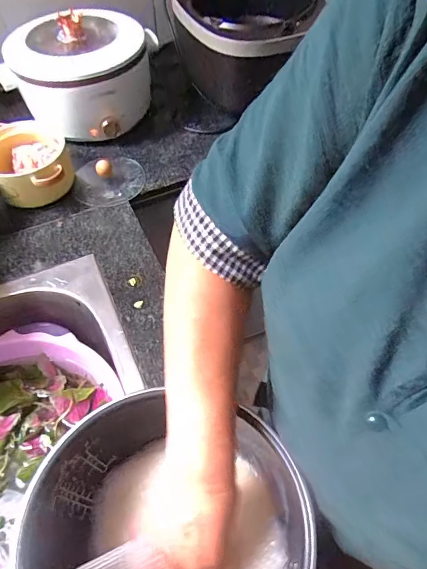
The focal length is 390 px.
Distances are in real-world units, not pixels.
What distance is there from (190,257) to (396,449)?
0.193 meters

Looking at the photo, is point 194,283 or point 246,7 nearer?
point 194,283

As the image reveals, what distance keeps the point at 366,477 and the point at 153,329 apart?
38.2 centimetres

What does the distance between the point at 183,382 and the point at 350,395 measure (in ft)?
0.461

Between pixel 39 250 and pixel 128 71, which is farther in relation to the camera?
pixel 128 71

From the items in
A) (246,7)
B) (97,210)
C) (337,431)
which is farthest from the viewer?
(246,7)

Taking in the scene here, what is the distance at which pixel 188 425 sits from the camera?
12.05 inches

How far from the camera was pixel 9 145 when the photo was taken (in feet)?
2.474

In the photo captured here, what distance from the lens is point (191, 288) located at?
31.1 centimetres

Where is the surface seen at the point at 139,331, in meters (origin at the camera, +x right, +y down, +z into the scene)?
(-0.108, 0.070, 0.553)

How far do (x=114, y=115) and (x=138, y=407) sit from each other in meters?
0.621

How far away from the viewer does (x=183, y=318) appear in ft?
1.048

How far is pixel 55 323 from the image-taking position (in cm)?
61.0

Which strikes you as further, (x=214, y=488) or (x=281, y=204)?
(x=214, y=488)

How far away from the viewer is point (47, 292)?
602 mm

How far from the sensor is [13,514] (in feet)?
1.526

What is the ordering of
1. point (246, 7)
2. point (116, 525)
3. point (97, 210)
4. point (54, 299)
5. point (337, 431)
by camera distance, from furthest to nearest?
point (246, 7)
point (97, 210)
point (54, 299)
point (116, 525)
point (337, 431)

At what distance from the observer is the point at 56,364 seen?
0.620 metres

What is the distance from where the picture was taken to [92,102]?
0.750 meters

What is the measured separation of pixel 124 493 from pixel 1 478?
0.217 metres

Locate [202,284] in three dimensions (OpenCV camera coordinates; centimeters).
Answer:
(-0.9, 0.2, 30.5)

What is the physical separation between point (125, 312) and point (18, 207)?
0.976 ft

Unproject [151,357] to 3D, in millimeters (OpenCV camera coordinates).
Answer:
(-86, 104, 527)
